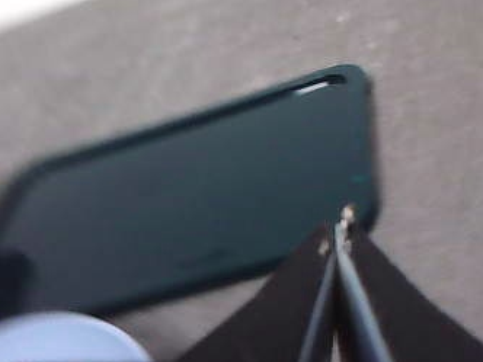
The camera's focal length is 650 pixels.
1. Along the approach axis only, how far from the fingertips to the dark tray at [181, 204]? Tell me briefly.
9 in ahead.
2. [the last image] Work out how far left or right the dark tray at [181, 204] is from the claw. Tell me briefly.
That's 3 in to the left.
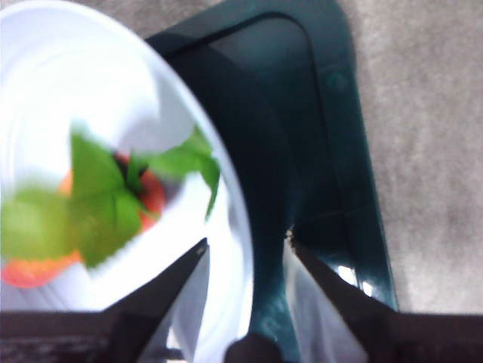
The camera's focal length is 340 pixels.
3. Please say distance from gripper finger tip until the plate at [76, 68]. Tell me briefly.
Something like 5 in.
